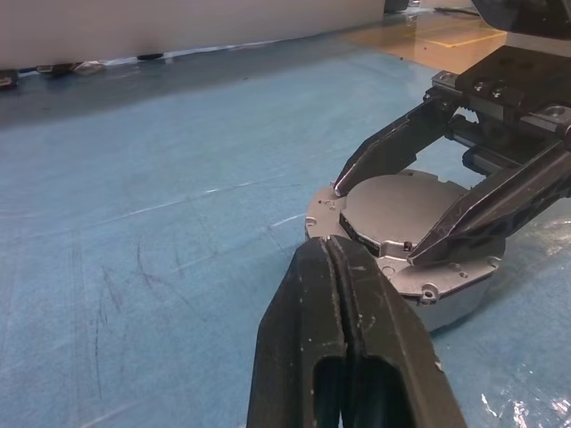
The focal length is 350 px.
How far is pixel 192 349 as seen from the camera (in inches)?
6.69

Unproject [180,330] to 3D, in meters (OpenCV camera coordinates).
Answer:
(-0.054, 0.057, 0.179)

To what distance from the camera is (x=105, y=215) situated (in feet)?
0.871

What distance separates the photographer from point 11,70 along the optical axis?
0.587 m

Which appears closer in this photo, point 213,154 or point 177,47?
point 213,154

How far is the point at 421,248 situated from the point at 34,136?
44.3 cm

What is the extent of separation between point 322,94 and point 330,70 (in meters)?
0.100

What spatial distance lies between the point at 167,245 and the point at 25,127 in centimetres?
33.2

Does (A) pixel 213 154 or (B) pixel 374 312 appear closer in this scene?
(B) pixel 374 312

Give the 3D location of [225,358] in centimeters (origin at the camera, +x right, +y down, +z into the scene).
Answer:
(-2.9, 6.6, 16.5)

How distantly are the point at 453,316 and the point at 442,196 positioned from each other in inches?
2.28

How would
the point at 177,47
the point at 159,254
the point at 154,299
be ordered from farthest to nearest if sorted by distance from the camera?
1. the point at 177,47
2. the point at 159,254
3. the point at 154,299

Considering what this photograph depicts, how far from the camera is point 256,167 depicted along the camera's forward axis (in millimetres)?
307

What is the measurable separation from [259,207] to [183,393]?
13.8 cm

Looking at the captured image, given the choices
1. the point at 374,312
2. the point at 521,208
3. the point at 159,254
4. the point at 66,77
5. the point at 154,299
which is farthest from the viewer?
the point at 66,77

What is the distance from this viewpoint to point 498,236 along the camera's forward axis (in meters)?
0.137

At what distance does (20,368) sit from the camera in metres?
0.168

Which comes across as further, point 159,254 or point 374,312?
point 159,254

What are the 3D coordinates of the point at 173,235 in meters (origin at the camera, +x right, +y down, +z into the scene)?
(-0.077, 0.012, 0.239)

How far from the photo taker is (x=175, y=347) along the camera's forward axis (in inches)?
6.77

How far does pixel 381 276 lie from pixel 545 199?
3.96 inches

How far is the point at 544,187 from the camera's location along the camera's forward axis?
0.427 ft

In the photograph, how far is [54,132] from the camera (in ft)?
1.326
